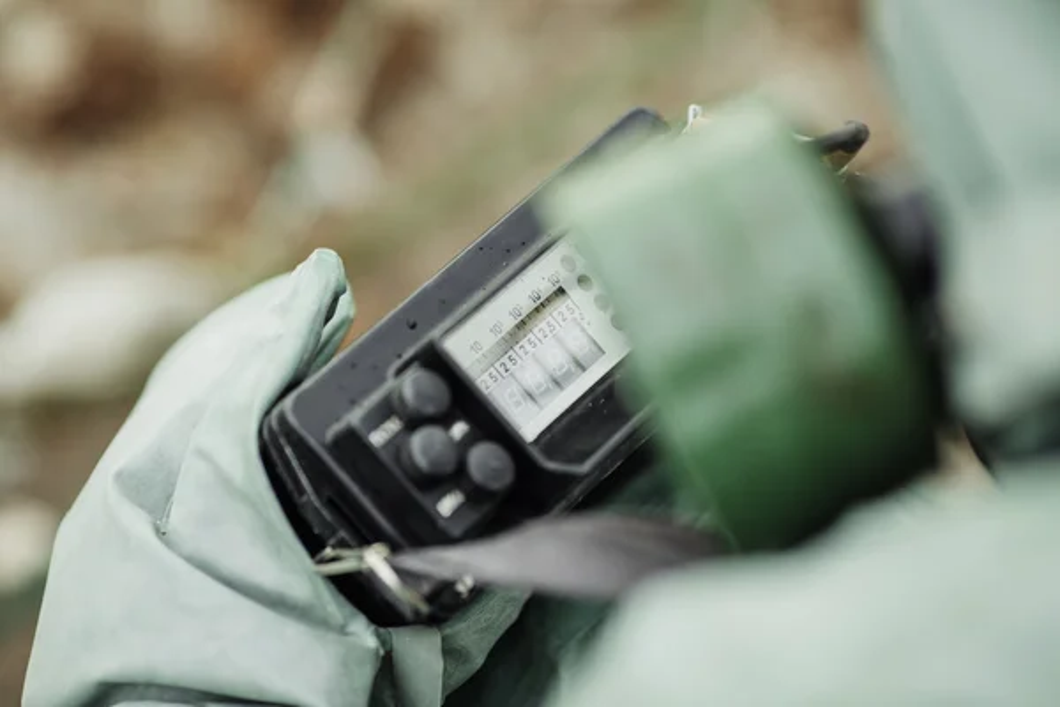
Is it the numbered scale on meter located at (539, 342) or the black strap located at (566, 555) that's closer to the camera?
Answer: black strap
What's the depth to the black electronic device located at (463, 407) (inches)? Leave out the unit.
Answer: 21.0
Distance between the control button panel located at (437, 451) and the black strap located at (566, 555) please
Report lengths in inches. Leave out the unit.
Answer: 2.6
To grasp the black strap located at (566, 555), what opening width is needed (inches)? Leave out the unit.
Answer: 0.8
